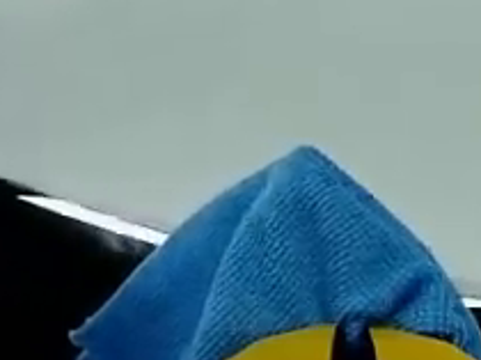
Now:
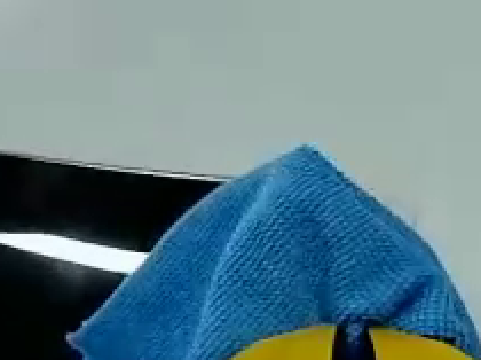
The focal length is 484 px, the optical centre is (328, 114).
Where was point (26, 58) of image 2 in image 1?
[78, 65]
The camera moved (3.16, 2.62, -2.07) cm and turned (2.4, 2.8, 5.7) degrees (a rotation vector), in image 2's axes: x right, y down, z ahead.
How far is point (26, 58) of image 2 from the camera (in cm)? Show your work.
Match in image 1: (78, 65)
Lens distortion: too large to triangulate
Depth by eye: about 20.9 cm
